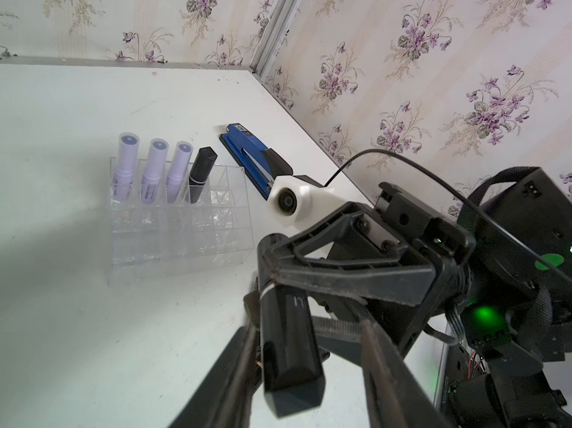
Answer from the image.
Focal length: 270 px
How far left or right should I steer the arm to line up with the organizer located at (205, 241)? Answer in a sentence. Answer: To line the gripper up with the organizer, it needs to move 13.7 centimeters to the left.
How far must I push the gripper forward so the fingertips line up with the organizer? Answer in a sentence. Answer: Ignoring sideways offset, the organizer is ahead of the fingertips along the gripper's axis by 21.8 centimeters.
